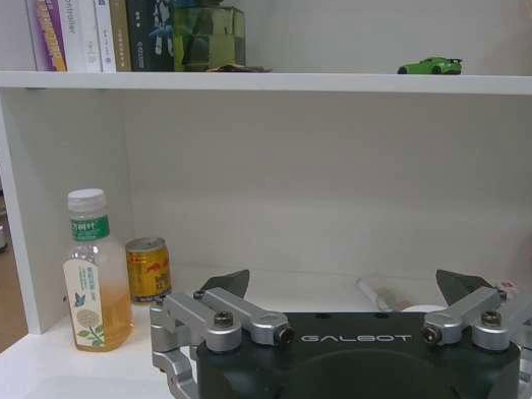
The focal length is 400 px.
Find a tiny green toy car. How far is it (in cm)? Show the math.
Position in the image: (431, 66)
Endpoints: (401, 66), (462, 66)
Apparent size = 462 - 401 = 61 px
Physical size ~ 7.6 cm
Distance = focal length * physical size / apparent size = 400 * 7.6 / 61 = 49.8 cm
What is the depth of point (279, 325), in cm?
12.5
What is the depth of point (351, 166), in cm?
68.7
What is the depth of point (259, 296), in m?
0.656
